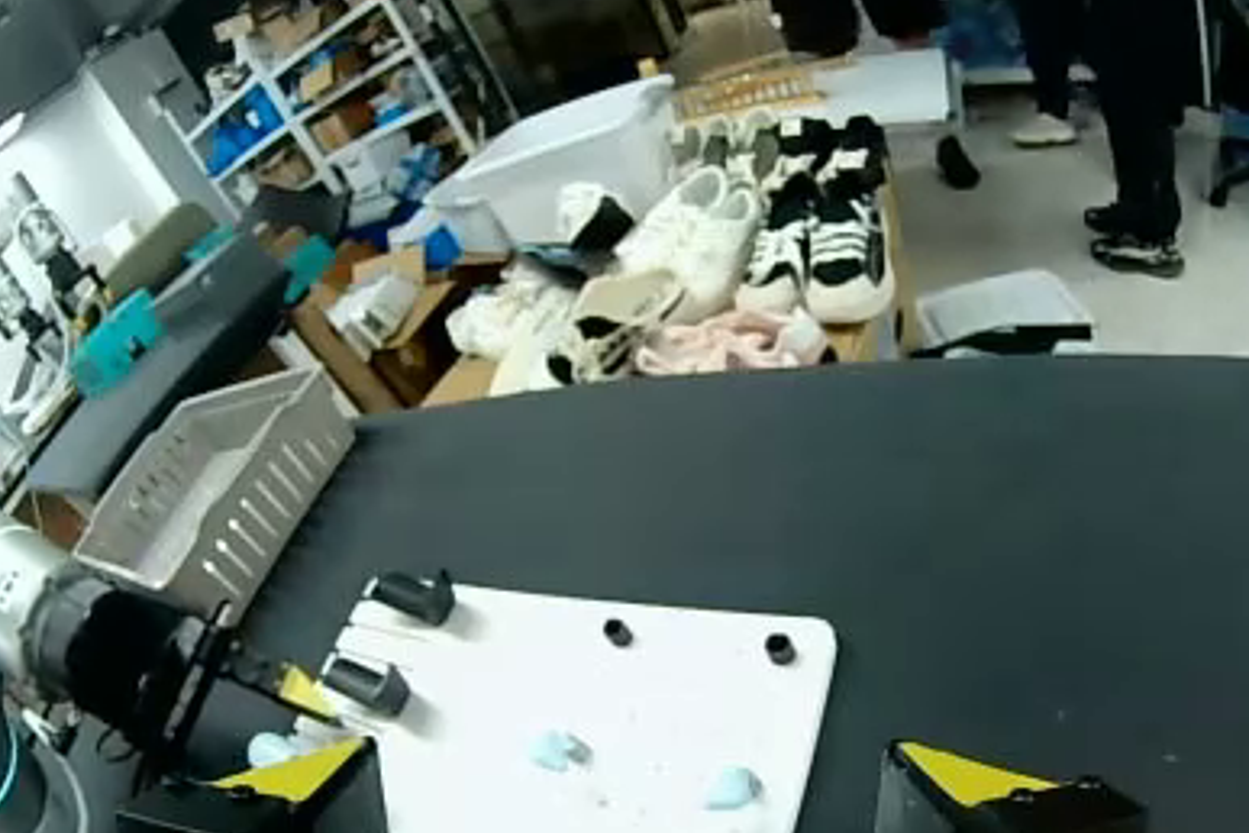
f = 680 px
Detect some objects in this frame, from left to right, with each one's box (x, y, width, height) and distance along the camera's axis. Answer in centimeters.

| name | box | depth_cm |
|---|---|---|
| gray plastic crate | [74, 371, 281, 255] | 65.1 |
| cardboard box | [255, 3, 81, 55] | 282.3 |
| cardboard box | [290, 284, 113, 129] | 158.8 |
| cardboard box | [297, 48, 71, 55] | 288.9 |
| cardboard box | [310, 97, 68, 55] | 322.5 |
| white plastic bin | [426, 74, 249, 175] | 106.0 |
| white sneaker | [545, 271, 139, 113] | 81.5 |
| white sneaker | [613, 168, 116, 103] | 94.8 |
| pink cloth | [636, 310, 190, 68] | 74.7 |
| white sneaker | [671, 187, 91, 136] | 92.0 |
| black and white sneaker | [736, 165, 84, 148] | 84.8 |
| black and white sneaker | [807, 181, 87, 145] | 78.4 |
| white sneaker | [1010, 113, 68, 36] | 192.1 |
| black and white sneaker | [1091, 232, 93, 49] | 128.3 |

